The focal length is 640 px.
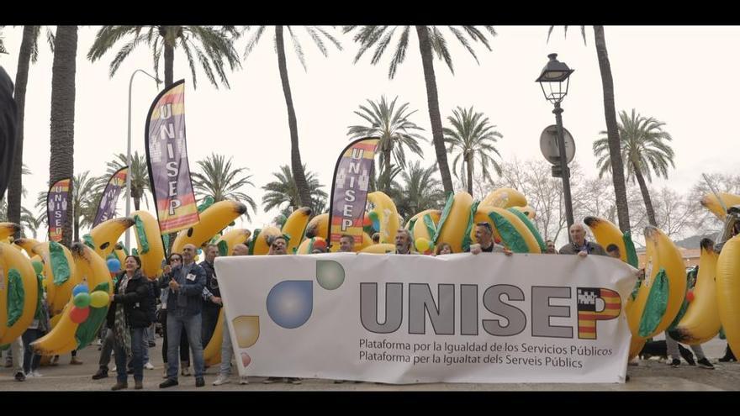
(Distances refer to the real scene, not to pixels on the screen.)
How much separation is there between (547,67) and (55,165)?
37.5 ft

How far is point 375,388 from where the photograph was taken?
7.30 meters

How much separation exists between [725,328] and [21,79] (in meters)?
20.5

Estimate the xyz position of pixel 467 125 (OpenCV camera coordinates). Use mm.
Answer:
(6515, -5481, 42375)

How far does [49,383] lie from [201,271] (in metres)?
2.91

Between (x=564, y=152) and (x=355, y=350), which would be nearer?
(x=355, y=350)

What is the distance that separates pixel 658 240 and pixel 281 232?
23.3ft

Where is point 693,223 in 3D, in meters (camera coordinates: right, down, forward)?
(24.85, 1.23, 48.97)

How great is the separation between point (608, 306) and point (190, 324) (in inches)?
204

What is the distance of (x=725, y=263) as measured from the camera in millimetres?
7727

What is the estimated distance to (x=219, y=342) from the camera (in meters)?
9.23

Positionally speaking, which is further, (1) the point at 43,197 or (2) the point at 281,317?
(1) the point at 43,197

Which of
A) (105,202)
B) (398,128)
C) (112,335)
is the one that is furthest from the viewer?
(398,128)

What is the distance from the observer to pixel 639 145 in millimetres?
38312

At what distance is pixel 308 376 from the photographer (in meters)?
7.84

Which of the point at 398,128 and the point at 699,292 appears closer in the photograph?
the point at 699,292

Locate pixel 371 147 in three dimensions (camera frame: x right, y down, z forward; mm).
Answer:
(28, -1364, 14352)

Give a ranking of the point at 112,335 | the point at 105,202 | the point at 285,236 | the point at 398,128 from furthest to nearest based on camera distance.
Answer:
the point at 398,128
the point at 105,202
the point at 285,236
the point at 112,335

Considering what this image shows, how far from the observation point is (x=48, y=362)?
11.2m

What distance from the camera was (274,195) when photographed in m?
47.2

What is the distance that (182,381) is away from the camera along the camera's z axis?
863 centimetres

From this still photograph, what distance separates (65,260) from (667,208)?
5002 cm

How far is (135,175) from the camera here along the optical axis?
41.7 m
